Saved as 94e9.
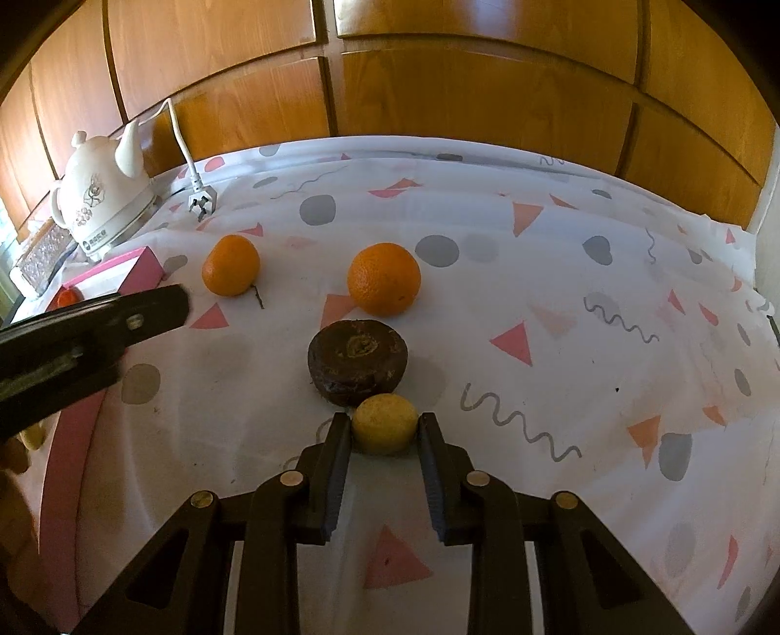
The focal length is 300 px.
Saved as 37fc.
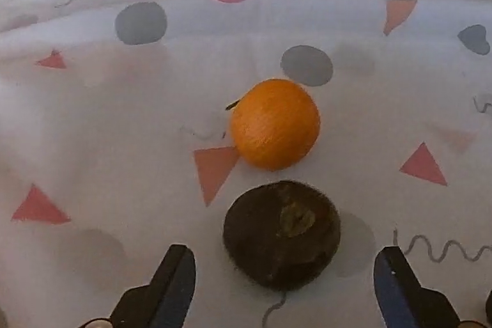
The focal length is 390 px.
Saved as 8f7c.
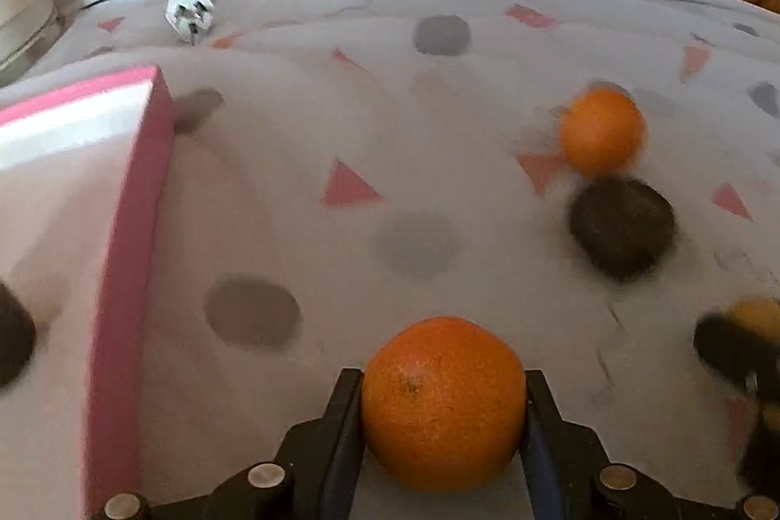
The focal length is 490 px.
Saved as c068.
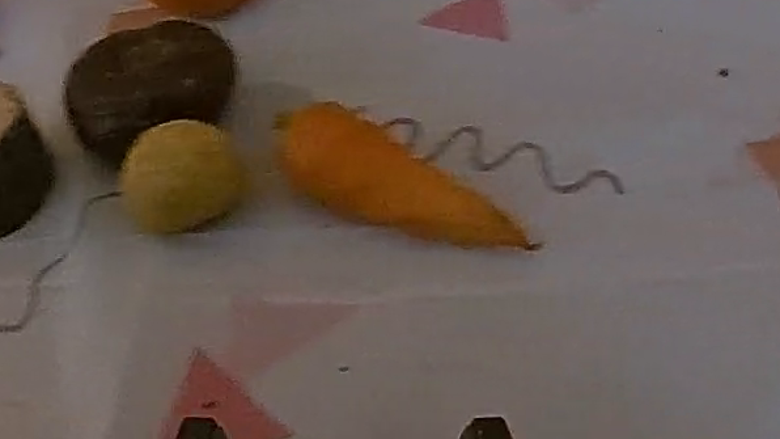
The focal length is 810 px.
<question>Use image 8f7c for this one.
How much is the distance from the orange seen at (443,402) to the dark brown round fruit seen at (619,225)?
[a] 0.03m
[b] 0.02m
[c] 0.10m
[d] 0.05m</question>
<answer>c</answer>
